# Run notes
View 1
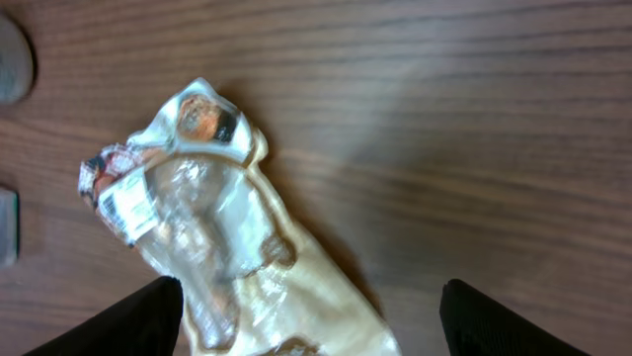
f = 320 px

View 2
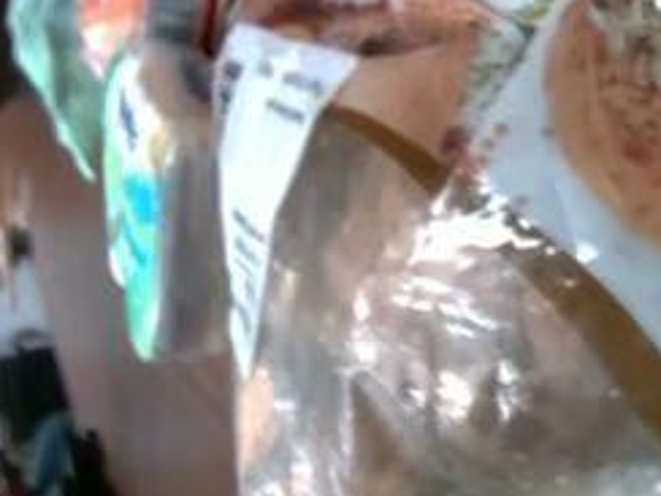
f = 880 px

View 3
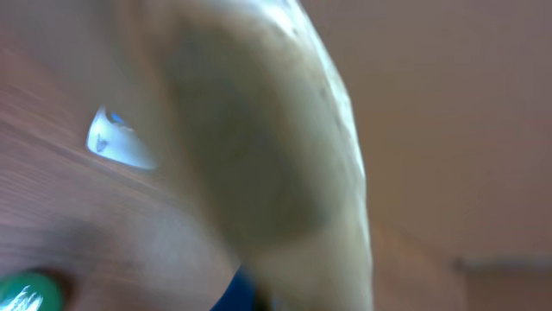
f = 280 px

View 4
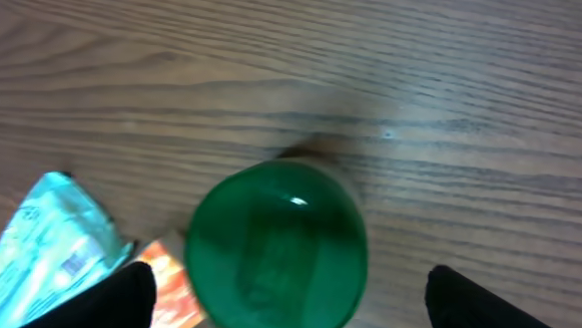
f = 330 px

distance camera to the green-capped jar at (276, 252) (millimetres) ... 105
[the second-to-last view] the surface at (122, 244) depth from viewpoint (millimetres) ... 340
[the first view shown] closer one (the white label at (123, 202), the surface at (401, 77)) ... surface at (401, 77)
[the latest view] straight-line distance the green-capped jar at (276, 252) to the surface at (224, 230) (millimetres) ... 19
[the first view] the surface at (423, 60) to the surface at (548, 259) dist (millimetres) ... 127
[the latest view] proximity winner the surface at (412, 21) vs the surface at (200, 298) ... surface at (200, 298)
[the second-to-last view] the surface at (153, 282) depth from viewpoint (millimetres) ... 344
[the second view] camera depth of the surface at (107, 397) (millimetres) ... 533
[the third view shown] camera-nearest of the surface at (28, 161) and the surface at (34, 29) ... surface at (28, 161)
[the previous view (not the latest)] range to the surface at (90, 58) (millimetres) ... 397
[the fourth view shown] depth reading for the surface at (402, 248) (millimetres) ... 184
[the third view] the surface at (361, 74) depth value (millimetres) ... 369
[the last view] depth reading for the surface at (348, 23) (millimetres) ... 183
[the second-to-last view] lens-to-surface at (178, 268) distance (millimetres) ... 364
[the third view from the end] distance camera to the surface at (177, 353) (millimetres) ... 251
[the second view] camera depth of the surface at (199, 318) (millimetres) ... 247
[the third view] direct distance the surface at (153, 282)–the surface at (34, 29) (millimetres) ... 367
